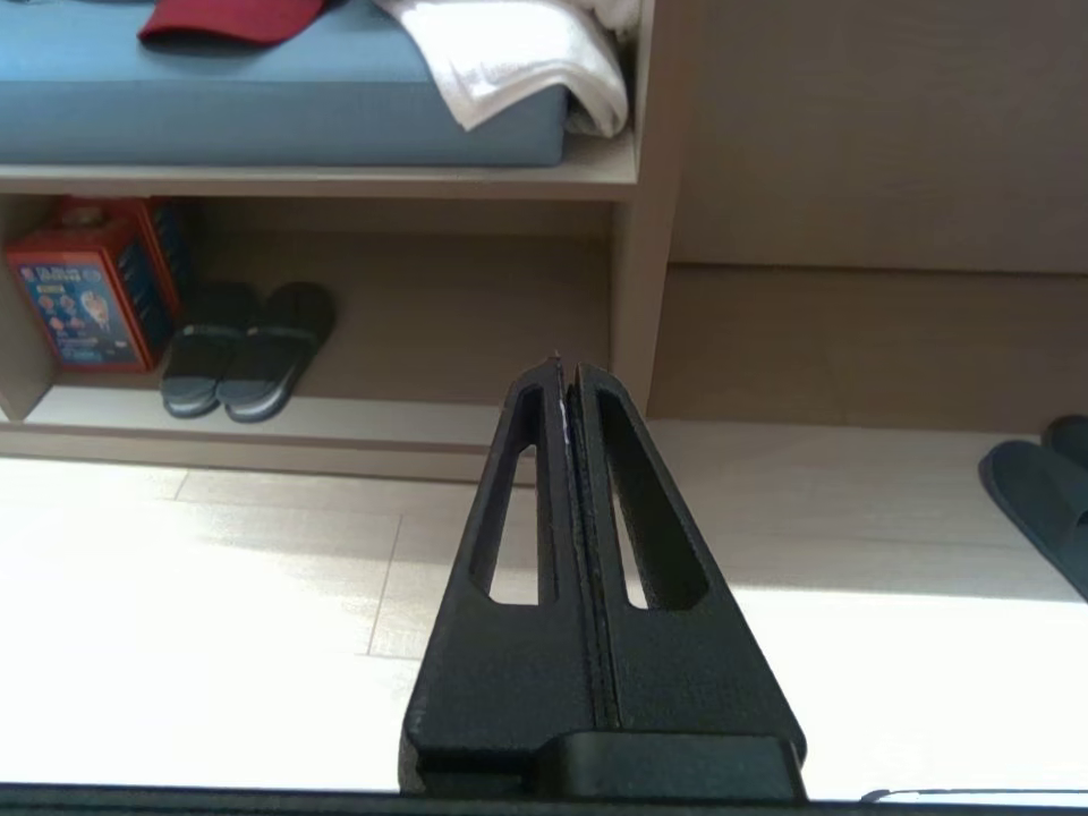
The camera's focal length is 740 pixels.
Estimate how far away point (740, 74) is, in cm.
108.8
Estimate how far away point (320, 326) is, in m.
1.082
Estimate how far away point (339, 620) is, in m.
0.844
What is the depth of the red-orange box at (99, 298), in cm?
94.7
